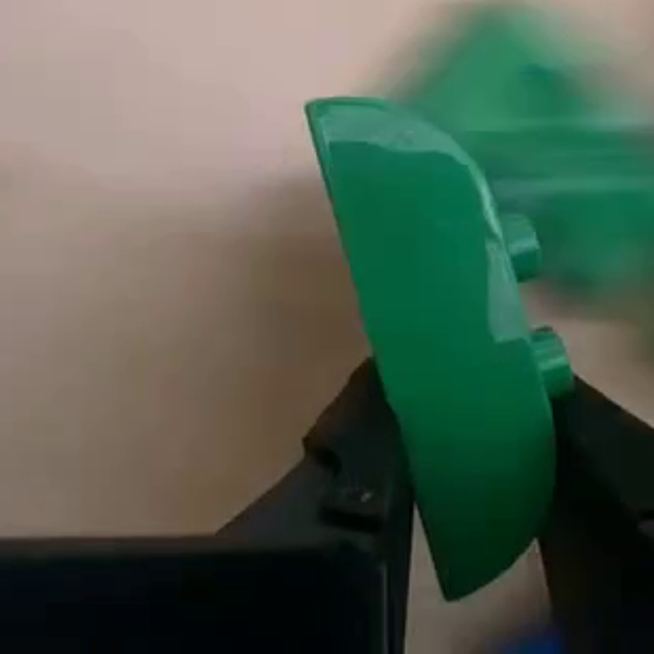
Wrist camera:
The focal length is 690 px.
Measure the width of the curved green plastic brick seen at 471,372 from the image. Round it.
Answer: 2 centimeters
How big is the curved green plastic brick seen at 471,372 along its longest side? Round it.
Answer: 5 centimeters
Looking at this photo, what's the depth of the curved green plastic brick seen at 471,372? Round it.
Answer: 8 centimeters
